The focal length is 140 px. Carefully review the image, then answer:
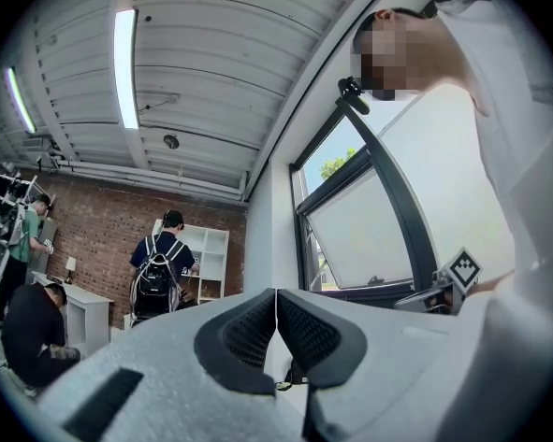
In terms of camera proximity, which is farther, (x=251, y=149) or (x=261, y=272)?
(x=251, y=149)

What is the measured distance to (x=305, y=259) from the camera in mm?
1203

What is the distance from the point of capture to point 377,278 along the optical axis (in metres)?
0.76

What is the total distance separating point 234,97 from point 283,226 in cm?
152.3

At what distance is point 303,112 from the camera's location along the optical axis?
1199 mm

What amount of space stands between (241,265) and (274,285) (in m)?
1.22

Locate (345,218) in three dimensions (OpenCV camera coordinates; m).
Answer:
(0.553, -0.023, 1.062)

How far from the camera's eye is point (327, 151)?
1345 mm

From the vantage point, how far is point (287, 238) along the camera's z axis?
1308 mm

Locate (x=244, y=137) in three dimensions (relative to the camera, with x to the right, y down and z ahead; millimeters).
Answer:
(-427, -1131, 1722)

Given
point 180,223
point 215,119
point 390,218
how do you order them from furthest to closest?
point 215,119 > point 180,223 > point 390,218

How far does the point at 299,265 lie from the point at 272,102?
1.76 m

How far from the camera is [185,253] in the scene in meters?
1.07

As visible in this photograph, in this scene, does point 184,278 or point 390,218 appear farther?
point 184,278

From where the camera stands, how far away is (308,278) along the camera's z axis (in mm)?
1124

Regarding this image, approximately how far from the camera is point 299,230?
1.35m

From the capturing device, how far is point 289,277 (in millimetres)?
1148

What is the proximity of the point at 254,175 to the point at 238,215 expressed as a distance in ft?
2.57

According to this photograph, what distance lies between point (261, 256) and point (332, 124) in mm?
1548

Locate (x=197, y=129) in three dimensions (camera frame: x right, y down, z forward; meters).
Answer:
(-1.030, -1.212, 1.519)

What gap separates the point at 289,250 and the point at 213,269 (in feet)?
3.69

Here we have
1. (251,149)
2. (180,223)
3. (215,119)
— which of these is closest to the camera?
(180,223)

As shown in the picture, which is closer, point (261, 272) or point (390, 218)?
point (390, 218)
